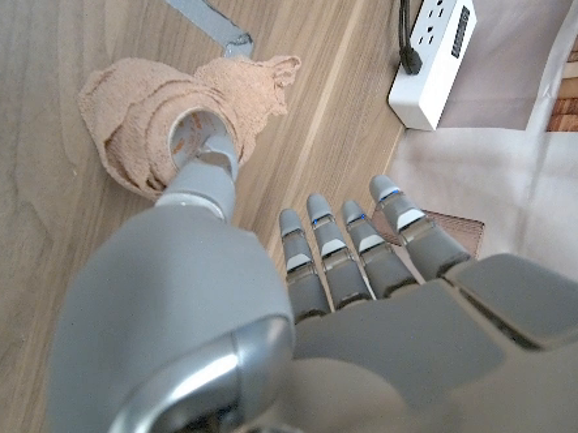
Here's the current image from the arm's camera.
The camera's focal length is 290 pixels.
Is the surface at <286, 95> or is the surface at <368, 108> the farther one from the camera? The surface at <368, 108>
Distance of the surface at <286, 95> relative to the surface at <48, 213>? About 192 mm
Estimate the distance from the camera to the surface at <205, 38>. About 213 mm
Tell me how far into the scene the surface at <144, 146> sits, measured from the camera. About 135 mm
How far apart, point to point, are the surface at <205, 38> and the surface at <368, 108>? About 209 mm
